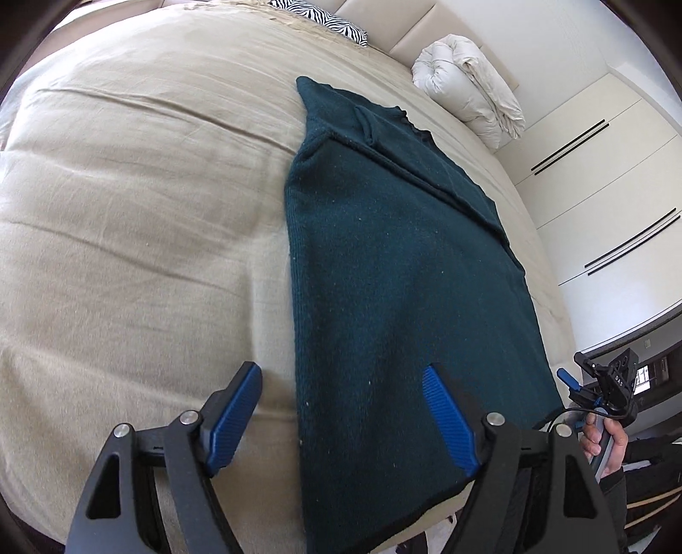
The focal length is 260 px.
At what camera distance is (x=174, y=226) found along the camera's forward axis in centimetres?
11.4

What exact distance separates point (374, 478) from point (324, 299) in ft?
0.361

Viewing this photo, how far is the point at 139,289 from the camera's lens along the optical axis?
0.308ft

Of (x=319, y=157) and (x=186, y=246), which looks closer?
(x=186, y=246)

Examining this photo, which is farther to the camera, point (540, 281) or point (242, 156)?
point (540, 281)

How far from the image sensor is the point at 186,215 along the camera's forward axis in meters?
0.120

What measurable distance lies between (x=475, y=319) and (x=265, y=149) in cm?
25.3

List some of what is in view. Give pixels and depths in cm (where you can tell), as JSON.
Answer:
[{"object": "rolled white duvet", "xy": [469, 89], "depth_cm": 85.4}, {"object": "beige bed", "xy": [127, 235], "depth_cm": 9.6}, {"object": "zebra-print pillow", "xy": [323, 16]}, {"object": "dark teal knit sweater", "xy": [383, 272], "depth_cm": 18.8}]

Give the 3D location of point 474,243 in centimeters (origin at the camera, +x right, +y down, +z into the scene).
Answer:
(18.9, -7.3, 32.9)

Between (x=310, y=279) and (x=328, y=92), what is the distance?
294mm

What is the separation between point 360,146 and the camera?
24.4cm

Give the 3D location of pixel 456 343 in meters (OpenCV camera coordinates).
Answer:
(0.103, 0.043, 0.212)

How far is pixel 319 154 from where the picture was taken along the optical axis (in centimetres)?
20.3

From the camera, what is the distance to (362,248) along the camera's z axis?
0.612ft

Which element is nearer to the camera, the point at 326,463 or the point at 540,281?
the point at 326,463

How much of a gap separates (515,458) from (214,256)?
0.151m

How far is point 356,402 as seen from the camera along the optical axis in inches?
5.35

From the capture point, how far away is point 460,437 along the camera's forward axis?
0.225 ft
